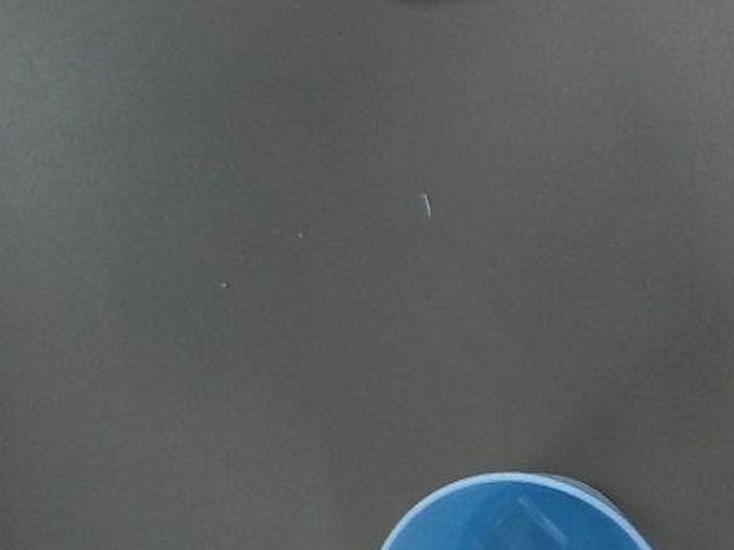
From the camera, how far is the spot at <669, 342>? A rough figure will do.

25 cm

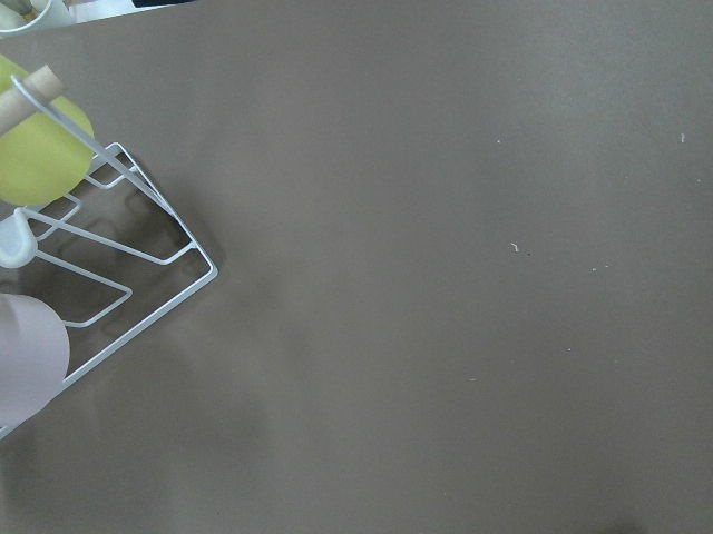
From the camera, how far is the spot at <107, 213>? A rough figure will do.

40 cm

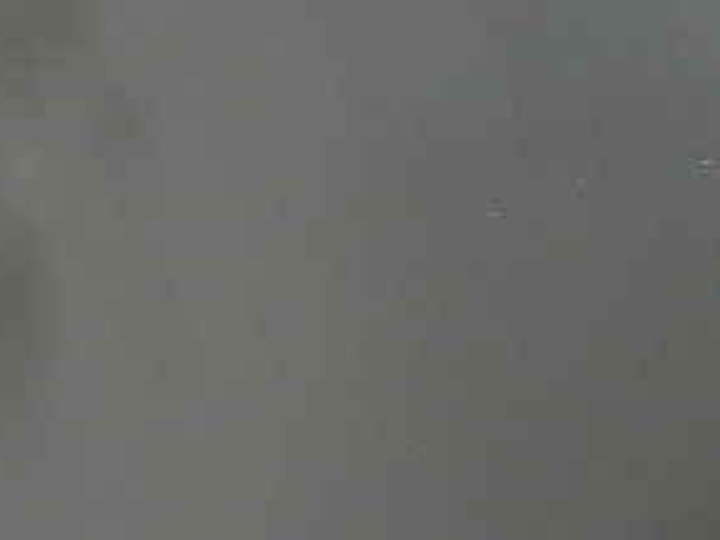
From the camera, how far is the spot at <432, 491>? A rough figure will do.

39 cm

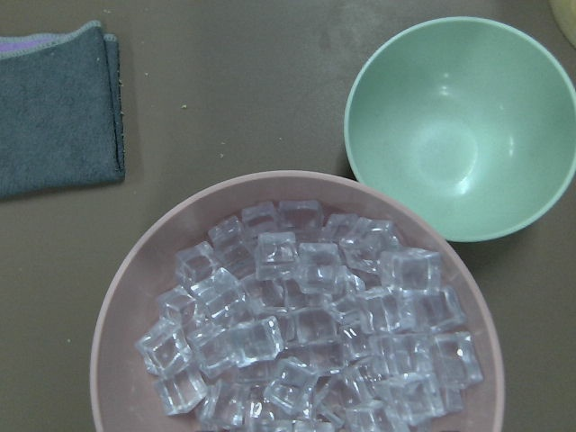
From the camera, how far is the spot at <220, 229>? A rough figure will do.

25 cm

